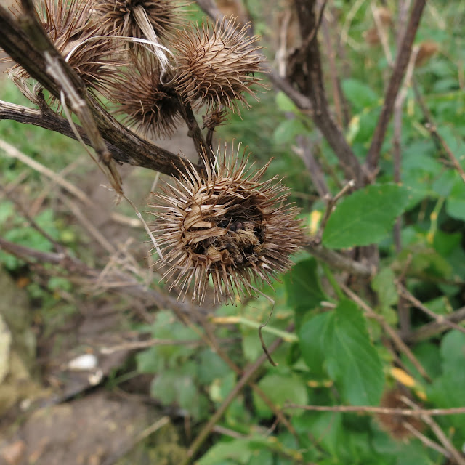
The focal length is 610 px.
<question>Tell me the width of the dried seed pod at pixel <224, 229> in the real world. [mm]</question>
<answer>34 mm</answer>
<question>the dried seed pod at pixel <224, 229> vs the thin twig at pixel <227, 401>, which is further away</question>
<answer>the thin twig</answer>
